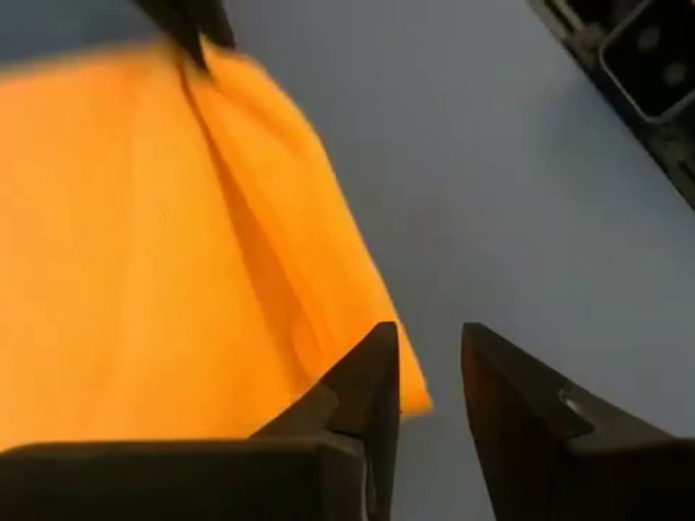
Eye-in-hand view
The point at (620, 475) is how far from the camera?
A: 1.1 inches B: 0.7 inches C: 0.4 inches D: 1.7 inches
-> D
For my depth test, please say which of the point at (356, 363) and the point at (100, 149) is the farther object.
A: the point at (356, 363) B: the point at (100, 149)
-> B
How far does the point at (193, 243) lie from the point of view of this shot?
A: 11.1 inches B: 6.2 inches
-> B
Depth of the point at (637, 375) from the viewer?
A: 6.5 inches B: 4.6 inches C: 3.3 inches D: 2.3 inches
-> A
What is the distance between the camera and the point at (254, 220)?
A: 0.9 inches B: 6.4 inches C: 3.3 inches D: 1.7 inches
-> B
What's the depth to the point at (107, 198)?
A: 0.7 inches B: 1.4 inches C: 6.2 inches D: 3.0 inches
-> C
what's the real distance the point at (100, 149) to the point at (193, 243)
A: 1.8 inches B: 0.8 inches
-> A
